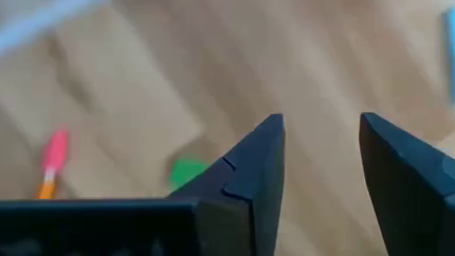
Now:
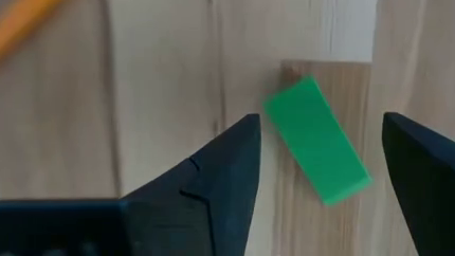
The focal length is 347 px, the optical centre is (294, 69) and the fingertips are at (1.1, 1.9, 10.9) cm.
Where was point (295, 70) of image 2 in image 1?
[173, 155]
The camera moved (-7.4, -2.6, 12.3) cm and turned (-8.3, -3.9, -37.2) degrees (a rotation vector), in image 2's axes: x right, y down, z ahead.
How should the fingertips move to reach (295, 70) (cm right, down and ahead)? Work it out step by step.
Match in image 1: (173, 155)
Lens distortion: small
Corrected for the turn = (173, 155) rotated by (8.3, 3.9, 37.2) degrees = (188, 25)
Disparity in x = 188 - 295 = -107 px
Pixels from centre = 188 - 294 = -106 px
Depth = (focal length · move right - pixels from centre · move ahead) / disparity = (347 · (-7.4) - (-106) · 12.3) / (-107) = (-2567.8 - (-1303.8)) / (-107) = -1264 / (-107) = 11.8 cm
Right of the camera = (x - centre x) · depth / focal length = (295 - 294) · 11.8 / 347 = 0.0 cm
Down from the camera = (y - centre y) · depth / focal length = (70 - 69) · 11.8 / 347 = 0.0 cm
From the fingertips = (right, down, depth) - fingertips = (0.0, 0.0, 11.8) - (1.1, 1.9, 10.9) = (-1.1, -1.9, 0.9) cm
Between the fingers? no
